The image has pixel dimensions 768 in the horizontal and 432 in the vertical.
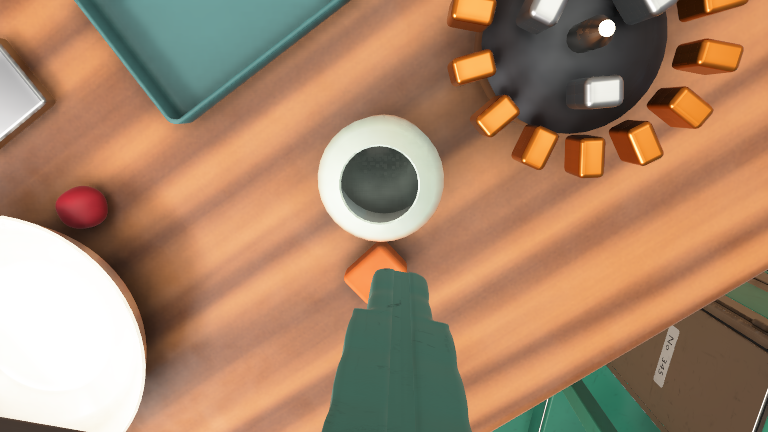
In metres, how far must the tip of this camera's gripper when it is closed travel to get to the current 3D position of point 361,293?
0.141

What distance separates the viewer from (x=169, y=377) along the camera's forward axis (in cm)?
38.5

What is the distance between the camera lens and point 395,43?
0.329 metres

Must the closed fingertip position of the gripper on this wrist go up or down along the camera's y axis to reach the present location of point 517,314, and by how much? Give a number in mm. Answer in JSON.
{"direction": "down", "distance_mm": 38}

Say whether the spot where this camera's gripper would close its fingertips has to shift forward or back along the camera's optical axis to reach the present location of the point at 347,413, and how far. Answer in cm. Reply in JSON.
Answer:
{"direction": "back", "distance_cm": 10.1}

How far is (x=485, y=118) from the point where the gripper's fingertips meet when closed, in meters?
0.114

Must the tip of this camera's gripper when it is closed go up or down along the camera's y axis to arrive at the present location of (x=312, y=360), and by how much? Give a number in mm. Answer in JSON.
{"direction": "down", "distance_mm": 75}

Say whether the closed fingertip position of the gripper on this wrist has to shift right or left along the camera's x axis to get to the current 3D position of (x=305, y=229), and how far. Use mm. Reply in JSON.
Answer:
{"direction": "left", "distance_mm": 61}

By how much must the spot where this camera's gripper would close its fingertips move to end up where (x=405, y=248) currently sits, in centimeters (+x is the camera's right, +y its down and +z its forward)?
(1.0, -1.1, 15.2)

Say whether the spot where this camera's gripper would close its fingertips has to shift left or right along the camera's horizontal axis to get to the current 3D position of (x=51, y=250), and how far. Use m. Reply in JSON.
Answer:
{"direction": "left", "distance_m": 0.239}

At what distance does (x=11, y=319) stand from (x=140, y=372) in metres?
0.118

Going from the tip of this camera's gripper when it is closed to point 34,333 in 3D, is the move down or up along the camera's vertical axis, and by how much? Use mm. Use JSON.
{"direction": "down", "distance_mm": 54}

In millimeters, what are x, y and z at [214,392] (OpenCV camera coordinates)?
(-131, 136, 386)

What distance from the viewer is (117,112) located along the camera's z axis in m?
0.343

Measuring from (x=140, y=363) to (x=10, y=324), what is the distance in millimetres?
110

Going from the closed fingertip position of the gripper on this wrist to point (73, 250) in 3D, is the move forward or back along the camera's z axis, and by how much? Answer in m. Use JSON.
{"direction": "forward", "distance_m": 0.143}

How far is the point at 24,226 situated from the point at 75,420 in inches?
6.15

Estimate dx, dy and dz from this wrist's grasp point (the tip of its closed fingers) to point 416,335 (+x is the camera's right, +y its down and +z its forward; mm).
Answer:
(4, 1, -61)

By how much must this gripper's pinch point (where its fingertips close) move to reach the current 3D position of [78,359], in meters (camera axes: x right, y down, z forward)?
(-0.234, 0.074, 0.170)

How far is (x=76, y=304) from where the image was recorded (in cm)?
36.7
